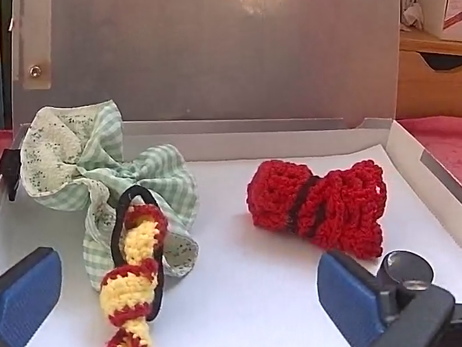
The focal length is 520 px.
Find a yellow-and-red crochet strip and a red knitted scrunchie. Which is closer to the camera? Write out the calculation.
Yellow-and-red crochet strip: at (128, 290), depth ≈ 22.4 cm
Red knitted scrunchie: at (334, 209), depth ≈ 28.1 cm
Depths: 22.4 < 28.1
Closer: yellow-and-red crochet strip
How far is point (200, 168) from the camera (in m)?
0.38
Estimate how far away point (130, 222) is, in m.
0.25
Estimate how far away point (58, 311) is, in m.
0.24
